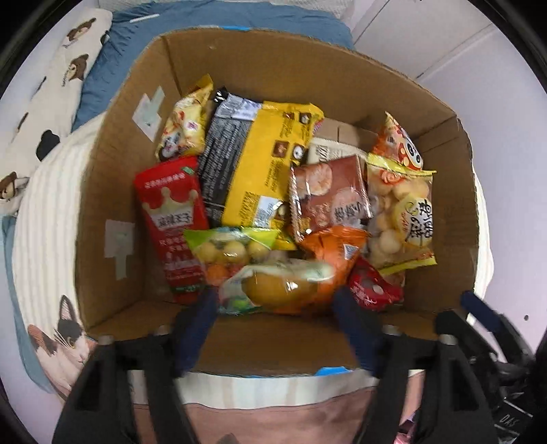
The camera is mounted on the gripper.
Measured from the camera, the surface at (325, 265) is 16 cm away.
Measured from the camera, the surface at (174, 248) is 16 cm away.
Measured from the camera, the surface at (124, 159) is 12 cm away.
